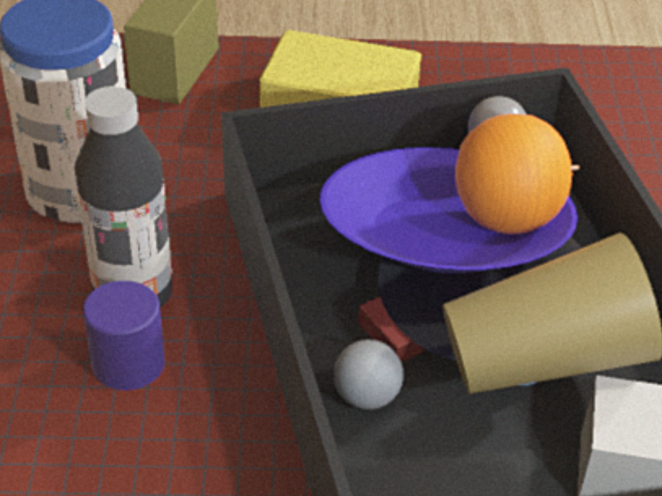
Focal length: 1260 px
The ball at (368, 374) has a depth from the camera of 76.1 cm.
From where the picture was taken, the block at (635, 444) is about 70.5 cm away.
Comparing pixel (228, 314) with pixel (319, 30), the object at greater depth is pixel (319, 30).
